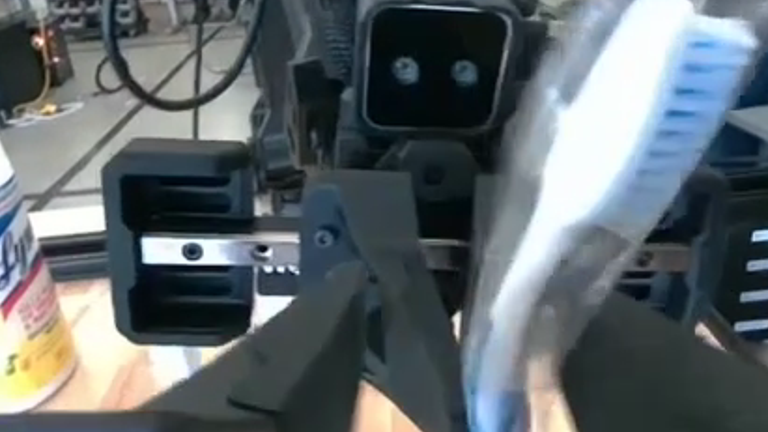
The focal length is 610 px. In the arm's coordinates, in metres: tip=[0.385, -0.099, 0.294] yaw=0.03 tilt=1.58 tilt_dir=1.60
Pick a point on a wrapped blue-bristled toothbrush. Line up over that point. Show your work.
Wrapped blue-bristled toothbrush: at (602, 161)
Where the gripper would land: (456, 419)
Offset right in the picture ≈ 0.016 m
Offset up in the picture ≈ -0.024 m (measured in the arm's xy plane; from this camera angle, the point appears above the landing spot)
Picture right, in the arm's axes = (cos(yaw), sin(yaw)) = (cos(0.03), sin(0.03)) = (1.000, 0.030)
Picture up, in the arm's axes = (-sin(yaw), cos(yaw)) = (-0.030, 1.000)
Move = offset right * picture right + offset up * picture up = 0.016 * (1.000, 0.030) + (-0.024) * (-0.030, 1.000) = (0.017, -0.024) m
Target = tip + move = (0.385, -0.099) + (0.017, -0.024) = (0.402, -0.123) m
Distance to move = sqrt(0.017^2 + (-0.024)^2) = 0.029 m
Lined up before moving (within 0.02 m)? 0.029 >= 0.02, so no
